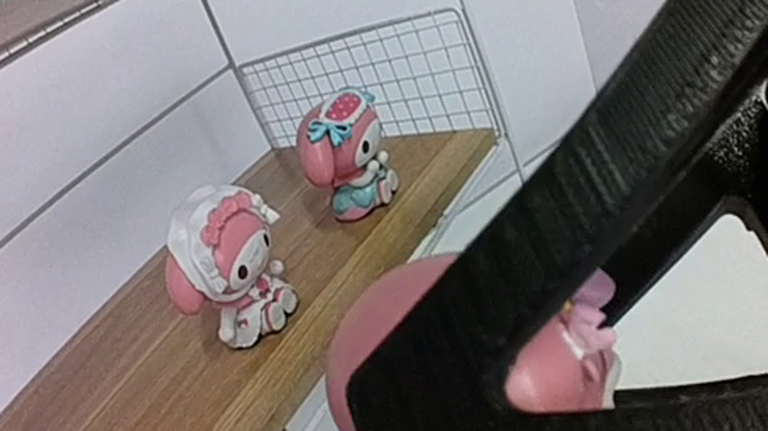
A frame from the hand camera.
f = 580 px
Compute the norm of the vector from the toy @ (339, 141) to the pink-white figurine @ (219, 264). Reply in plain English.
The distance separating the toy @ (339, 141) and the pink-white figurine @ (219, 264) is roughly 7.9 centimeters.
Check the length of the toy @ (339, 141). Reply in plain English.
Along its longest axis, the toy @ (339, 141) measures 5.8 centimeters.
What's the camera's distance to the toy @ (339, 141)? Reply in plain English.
The toy @ (339, 141) lies at roughly 24.5 centimeters from the camera.
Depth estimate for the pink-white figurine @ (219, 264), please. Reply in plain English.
The pink-white figurine @ (219, 264) is at a depth of 19.2 centimeters.
